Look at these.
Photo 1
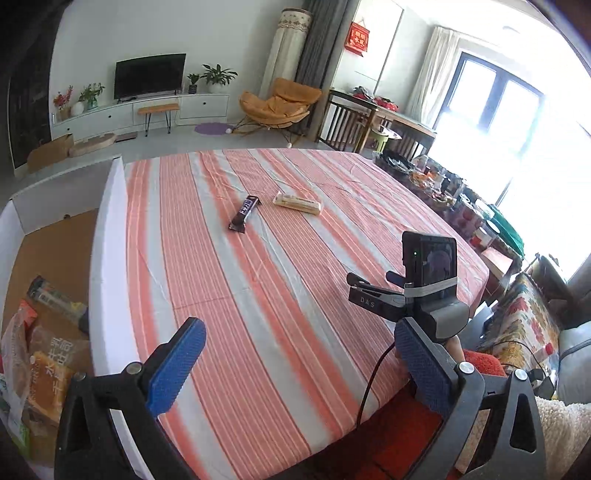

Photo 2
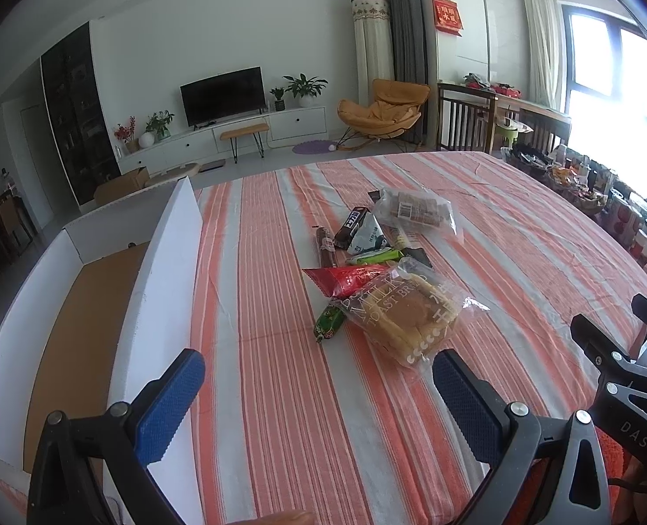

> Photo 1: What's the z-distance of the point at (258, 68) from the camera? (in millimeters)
2139 mm, roughly.
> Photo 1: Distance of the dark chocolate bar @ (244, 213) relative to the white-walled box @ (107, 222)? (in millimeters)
Around 233 mm.
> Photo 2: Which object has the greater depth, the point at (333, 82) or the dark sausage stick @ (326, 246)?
The point at (333, 82) sits farther back.
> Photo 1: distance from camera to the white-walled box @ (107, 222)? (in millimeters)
Approximately 193 mm.
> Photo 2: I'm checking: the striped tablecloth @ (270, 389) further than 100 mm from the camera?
yes
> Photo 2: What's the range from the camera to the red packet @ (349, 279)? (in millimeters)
I'd estimate 250 mm.
